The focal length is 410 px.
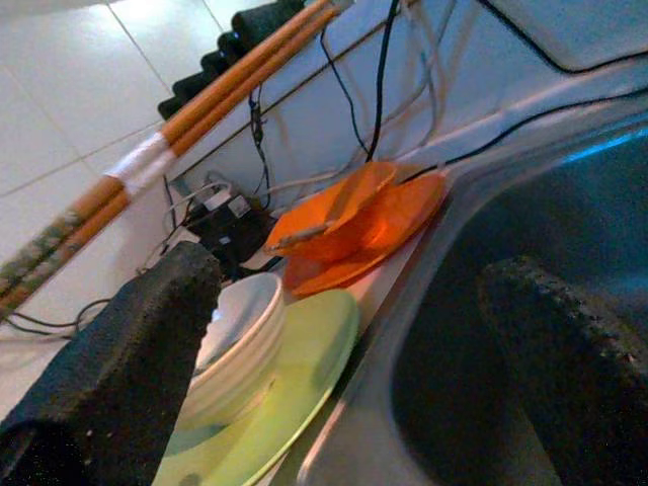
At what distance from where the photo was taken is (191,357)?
0.084 meters

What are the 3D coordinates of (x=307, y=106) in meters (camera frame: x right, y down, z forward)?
(-0.021, -0.186, 0.580)

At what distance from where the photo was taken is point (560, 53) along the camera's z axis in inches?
15.65

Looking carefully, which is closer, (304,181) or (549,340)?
(549,340)

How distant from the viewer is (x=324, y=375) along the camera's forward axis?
0.923 feet

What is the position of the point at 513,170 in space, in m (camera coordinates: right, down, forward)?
(0.192, -0.067, 0.407)

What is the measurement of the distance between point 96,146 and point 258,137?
14.73 inches

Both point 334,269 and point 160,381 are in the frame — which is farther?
point 334,269

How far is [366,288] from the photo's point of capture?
1.248ft

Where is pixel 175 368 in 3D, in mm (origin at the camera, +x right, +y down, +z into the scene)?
(-27, 25, 76)

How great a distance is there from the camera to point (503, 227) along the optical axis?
1.274 ft

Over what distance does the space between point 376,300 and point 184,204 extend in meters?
0.620

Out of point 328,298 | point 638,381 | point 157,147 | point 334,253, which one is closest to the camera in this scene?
point 638,381

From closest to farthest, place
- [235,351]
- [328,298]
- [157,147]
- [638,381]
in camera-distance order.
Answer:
[638,381]
[157,147]
[235,351]
[328,298]

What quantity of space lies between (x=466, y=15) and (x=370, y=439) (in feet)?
1.337

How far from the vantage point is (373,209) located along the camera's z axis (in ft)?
1.376

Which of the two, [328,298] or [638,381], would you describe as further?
[328,298]

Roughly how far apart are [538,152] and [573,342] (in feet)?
1.291

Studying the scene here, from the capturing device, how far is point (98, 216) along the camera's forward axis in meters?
0.138

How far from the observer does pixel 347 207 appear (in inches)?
20.87

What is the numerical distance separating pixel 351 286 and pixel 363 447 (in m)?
0.191

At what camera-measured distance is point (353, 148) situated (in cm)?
58.1

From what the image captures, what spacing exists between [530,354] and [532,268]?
18 millimetres
